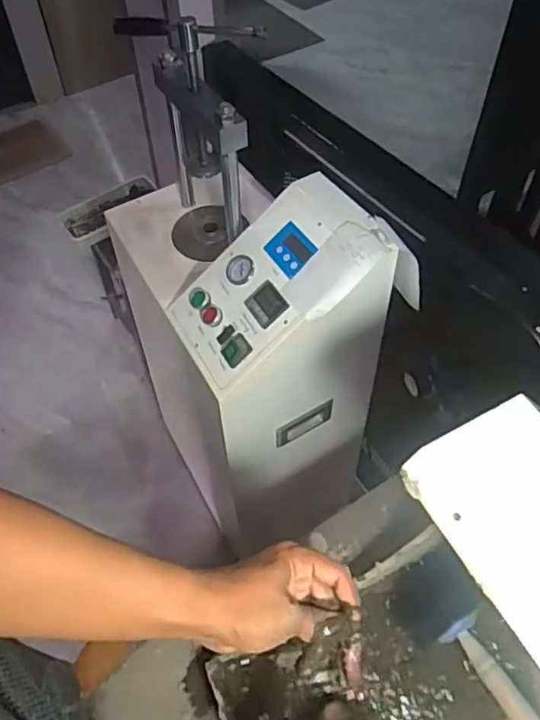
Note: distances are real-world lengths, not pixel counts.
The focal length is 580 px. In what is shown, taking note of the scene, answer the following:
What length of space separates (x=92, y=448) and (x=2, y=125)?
156.0 cm

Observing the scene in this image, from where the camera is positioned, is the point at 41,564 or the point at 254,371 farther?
the point at 254,371

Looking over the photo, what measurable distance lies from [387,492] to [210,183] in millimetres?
551

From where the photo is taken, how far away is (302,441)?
1.03 meters

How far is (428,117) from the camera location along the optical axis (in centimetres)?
218.6

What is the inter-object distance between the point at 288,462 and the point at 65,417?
2.631ft

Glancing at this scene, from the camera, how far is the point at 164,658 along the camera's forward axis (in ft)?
2.25

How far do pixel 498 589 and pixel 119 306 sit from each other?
145.5 cm

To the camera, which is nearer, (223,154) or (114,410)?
(223,154)

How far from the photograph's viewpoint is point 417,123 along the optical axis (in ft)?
7.30

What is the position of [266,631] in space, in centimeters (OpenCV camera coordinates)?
(-0.8, 20.1, 50.6)

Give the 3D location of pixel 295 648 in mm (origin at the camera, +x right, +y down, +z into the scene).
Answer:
(15, 227, 544)

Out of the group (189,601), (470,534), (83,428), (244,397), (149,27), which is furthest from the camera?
(83,428)

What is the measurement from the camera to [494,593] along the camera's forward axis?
428 millimetres

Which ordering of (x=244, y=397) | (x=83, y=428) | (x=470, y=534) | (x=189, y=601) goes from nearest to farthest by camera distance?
(x=470, y=534), (x=189, y=601), (x=244, y=397), (x=83, y=428)

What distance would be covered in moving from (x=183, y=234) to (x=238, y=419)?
0.32 meters

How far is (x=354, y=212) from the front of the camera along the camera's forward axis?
2.561 ft

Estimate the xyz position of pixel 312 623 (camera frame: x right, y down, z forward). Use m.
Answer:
(0.029, 0.204, 0.534)

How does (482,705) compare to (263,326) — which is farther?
(263,326)

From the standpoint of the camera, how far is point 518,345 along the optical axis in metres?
0.82

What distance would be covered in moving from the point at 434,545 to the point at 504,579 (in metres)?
0.26

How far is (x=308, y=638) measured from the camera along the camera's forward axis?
1.737 feet

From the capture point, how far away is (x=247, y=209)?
0.99 m
